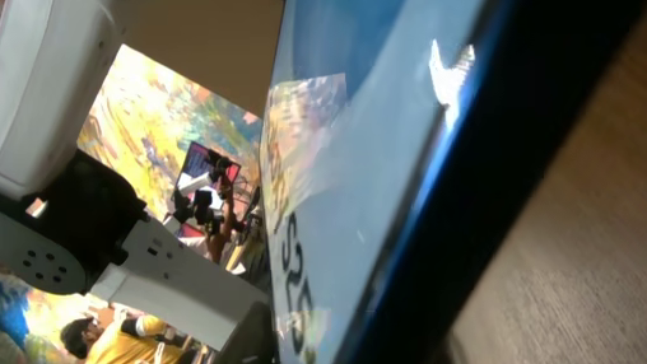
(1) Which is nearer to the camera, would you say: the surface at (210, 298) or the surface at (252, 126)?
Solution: surface at (210, 298)
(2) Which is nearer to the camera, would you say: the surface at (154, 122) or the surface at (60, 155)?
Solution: surface at (60, 155)
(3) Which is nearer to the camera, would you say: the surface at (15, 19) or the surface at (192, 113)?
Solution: surface at (15, 19)
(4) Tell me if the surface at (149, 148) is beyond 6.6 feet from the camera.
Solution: Yep.
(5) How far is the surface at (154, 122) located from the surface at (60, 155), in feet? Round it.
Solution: 8
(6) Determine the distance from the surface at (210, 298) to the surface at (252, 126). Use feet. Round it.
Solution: 8
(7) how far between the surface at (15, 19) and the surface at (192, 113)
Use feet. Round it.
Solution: 8
